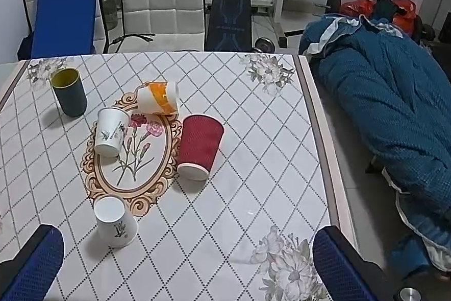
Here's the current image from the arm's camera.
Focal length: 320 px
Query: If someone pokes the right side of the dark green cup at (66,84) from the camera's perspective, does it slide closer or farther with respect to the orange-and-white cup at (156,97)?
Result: farther
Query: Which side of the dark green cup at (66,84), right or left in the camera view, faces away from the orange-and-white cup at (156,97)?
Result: left
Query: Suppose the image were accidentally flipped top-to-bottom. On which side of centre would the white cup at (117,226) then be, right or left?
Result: left
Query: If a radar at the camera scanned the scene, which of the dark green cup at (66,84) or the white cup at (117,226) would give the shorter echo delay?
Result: the white cup
